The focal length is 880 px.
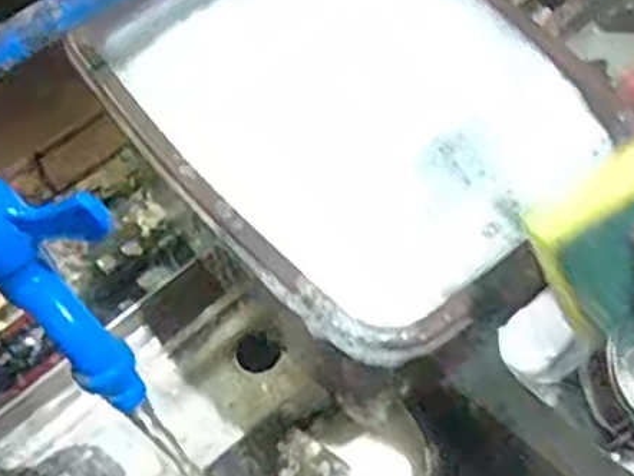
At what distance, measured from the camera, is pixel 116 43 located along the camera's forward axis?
0.597 meters

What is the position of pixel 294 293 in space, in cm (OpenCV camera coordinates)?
(-1.2, 2.9, 46.4)

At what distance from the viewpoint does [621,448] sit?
0.719 m

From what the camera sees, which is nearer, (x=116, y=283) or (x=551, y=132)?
(x=551, y=132)

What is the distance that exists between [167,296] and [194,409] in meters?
0.117

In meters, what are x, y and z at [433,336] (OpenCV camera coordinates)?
(0.060, 0.050, 0.453)

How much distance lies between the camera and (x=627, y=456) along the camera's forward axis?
73.0 centimetres

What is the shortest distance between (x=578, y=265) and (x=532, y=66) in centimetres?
20.8

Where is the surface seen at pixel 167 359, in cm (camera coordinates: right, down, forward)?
(-11.1, 8.9, 66.3)

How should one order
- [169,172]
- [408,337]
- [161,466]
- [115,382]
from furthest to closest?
[161,466] > [169,172] > [408,337] > [115,382]

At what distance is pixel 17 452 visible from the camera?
2.054 feet

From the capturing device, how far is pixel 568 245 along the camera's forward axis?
15.38 inches

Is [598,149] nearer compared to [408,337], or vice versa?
[408,337]

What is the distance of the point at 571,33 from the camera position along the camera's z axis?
2.730ft

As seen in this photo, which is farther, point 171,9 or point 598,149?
point 171,9

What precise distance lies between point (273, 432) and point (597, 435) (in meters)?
0.270

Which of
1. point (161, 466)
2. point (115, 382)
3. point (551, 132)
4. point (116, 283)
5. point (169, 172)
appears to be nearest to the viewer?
point (115, 382)

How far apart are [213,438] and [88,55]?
27.8cm

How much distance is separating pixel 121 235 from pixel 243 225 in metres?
0.271

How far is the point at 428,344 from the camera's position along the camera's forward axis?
45.2 cm

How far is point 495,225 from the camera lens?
50.3 cm

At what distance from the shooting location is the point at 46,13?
43.9 centimetres

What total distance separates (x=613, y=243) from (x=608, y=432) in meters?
0.377
